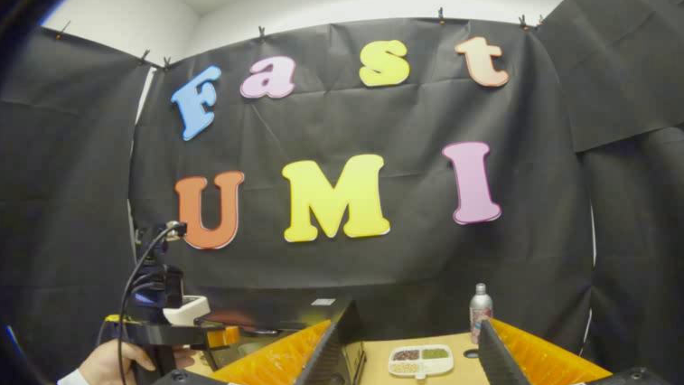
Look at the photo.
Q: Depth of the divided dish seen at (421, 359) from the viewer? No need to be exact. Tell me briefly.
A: I'd estimate 57cm.
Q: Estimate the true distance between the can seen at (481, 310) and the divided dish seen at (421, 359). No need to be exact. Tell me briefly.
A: I'd say 21cm.
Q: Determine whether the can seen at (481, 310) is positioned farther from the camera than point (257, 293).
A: no
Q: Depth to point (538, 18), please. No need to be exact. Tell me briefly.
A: 93cm.
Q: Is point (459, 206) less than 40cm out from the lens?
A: no
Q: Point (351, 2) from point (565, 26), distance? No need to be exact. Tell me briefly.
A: roughly 105cm
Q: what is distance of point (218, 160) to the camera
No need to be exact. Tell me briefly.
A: Approximately 103cm.
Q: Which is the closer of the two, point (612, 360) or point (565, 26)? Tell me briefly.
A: Point (612, 360), by the look of it.
